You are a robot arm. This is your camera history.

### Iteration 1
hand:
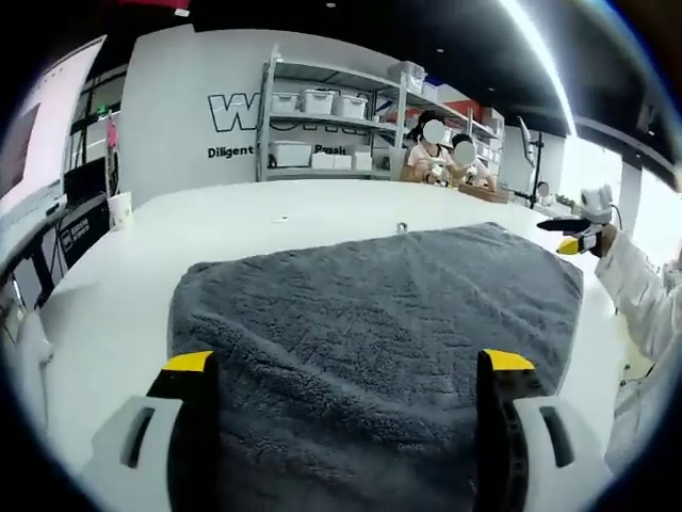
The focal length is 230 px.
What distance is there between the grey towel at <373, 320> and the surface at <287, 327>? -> It's about 0.073 m.
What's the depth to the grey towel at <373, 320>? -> About 0.187 m.
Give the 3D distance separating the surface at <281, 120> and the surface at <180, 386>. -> About 2.745 m, straight-line.

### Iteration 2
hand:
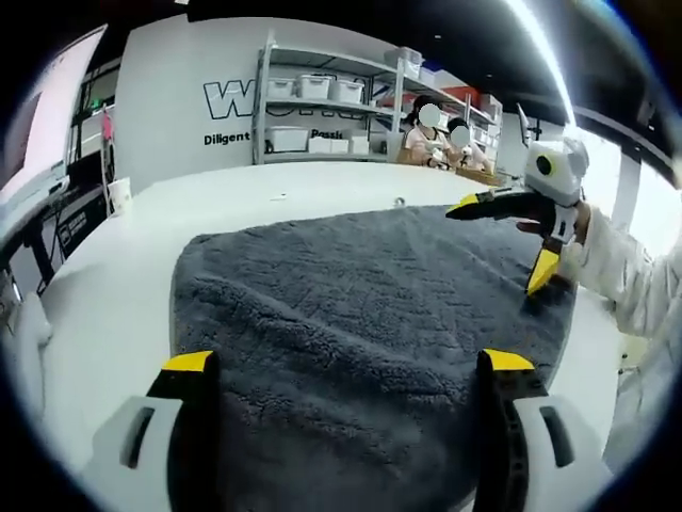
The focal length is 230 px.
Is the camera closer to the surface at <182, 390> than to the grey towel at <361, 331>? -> yes
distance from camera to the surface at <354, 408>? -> Approximately 0.094 m.
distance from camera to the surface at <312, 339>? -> It's roughly 0.132 m from the lens.
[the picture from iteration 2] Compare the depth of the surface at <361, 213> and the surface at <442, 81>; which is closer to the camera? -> The surface at <361, 213> is in front.
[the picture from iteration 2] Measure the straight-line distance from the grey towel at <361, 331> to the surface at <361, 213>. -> Around 0.236 m.
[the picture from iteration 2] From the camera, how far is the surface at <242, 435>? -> The depth is 0.072 m.
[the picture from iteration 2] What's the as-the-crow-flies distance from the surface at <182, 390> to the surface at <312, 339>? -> It comes to 0.085 m.
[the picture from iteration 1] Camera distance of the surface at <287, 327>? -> I'd say 0.169 m.
